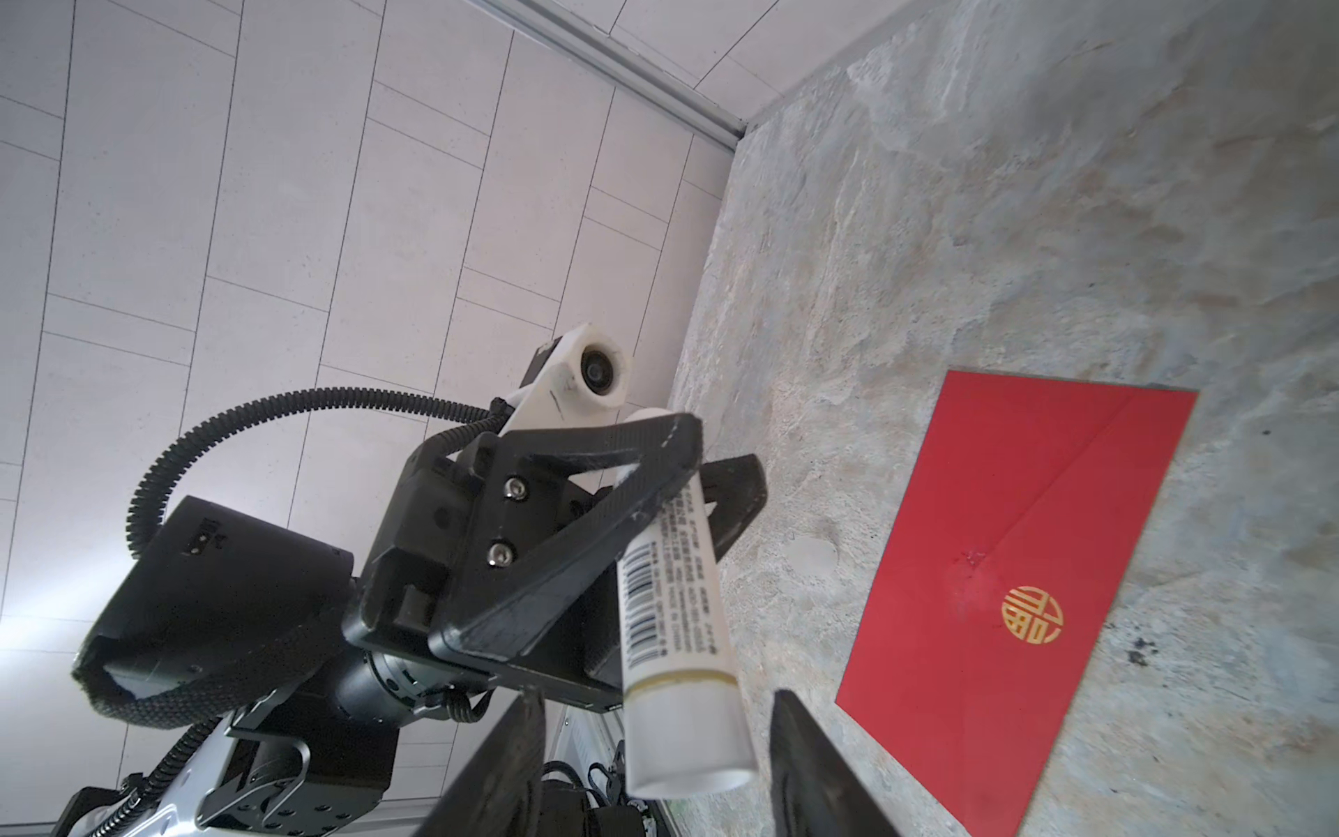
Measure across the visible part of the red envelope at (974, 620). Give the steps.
True span ≈ 21.8 cm
Edge pixels: (912, 773), (1073, 382)
Span in the image = √((1073 - 912)² + (773 - 382)²) = 423 px
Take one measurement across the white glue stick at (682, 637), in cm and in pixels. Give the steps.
True span ≈ 2.3 cm
Edge pixels: (622, 650), (726, 629)
Span in the image = √((726 - 622)² + (650 - 629)²) = 106 px
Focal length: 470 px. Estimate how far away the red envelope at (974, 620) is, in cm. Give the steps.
Depth = focal length · true span / span in the image = 470 · 21.8 / 423 = 24.2 cm
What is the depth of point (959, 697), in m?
0.255
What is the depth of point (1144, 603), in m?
0.201
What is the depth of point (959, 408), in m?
0.289
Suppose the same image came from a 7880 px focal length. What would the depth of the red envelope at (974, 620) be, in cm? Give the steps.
Depth = focal length · true span / span in the image = 7880 · 21.8 / 423 = 406.1 cm
